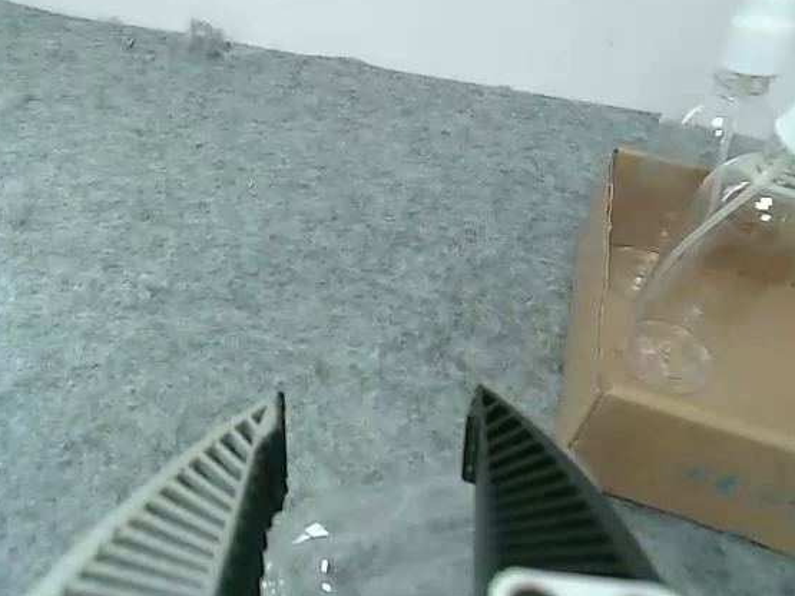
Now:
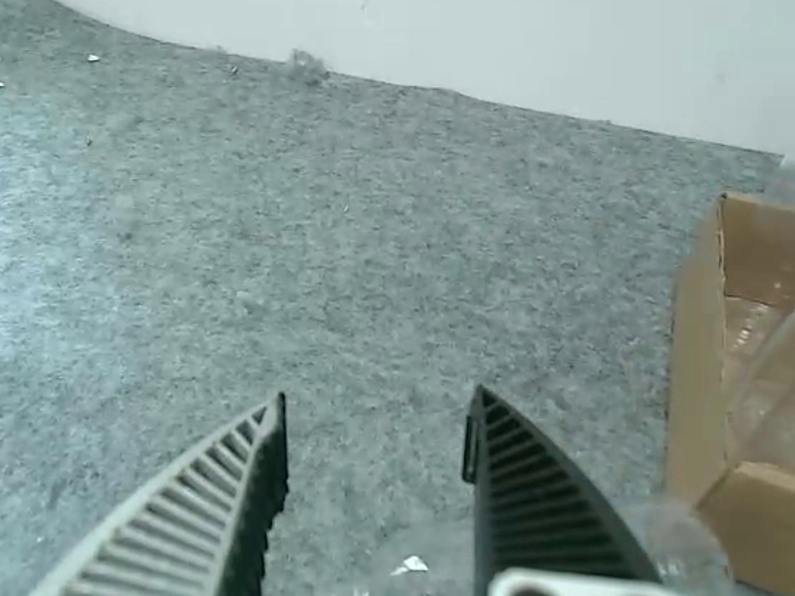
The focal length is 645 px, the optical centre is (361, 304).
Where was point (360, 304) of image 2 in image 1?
[266, 280]
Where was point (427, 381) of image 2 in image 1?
[334, 353]
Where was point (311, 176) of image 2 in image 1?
[214, 152]
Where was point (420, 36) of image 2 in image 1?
[320, 4]
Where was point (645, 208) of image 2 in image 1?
[542, 171]
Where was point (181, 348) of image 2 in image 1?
[82, 336]
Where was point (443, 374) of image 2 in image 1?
[349, 345]
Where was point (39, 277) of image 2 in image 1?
out of view
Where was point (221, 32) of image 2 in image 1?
[114, 2]
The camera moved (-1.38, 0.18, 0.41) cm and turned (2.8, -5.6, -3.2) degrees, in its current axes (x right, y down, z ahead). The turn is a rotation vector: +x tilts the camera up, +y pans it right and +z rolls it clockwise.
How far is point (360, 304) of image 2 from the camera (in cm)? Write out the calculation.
Same point in image 1: (266, 280)
Lens distortion: small
With the camera's turn undone = (266, 280) rotated by (-2.8, 5.6, 3.2) degrees = (330, 308)
Disparity in x = 330 - 360 = -30 px
Pixels from centre = 330 - 361 = -31 px
Depth = (focal length * move right - pixels from centre * move ahead) / disparity = (645 * (-1.38) - (-31) * 0.41) / (-30) = (-890.1 - (-12.71)) / (-30) = -877.39 / (-30) = 29.2 cm
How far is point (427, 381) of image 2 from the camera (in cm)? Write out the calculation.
Same point in image 1: (334, 353)
Lens distortion: small
With the camera's turn undone = (334, 353) rotated by (-2.8, 5.6, 3.2) degrees = (394, 385)
Disparity in x = 394 - 427 = -33 px
Pixels from centre = 394 - 361 = 33 px
Depth = (focal length * move right - pixels from centre * move ahead) / disparity = (645 * (-1.38) - 33 * 0.41) / (-33) = (-890.1 - 13.53) / (-33) = -903.63 / (-33) = 27.4 cm
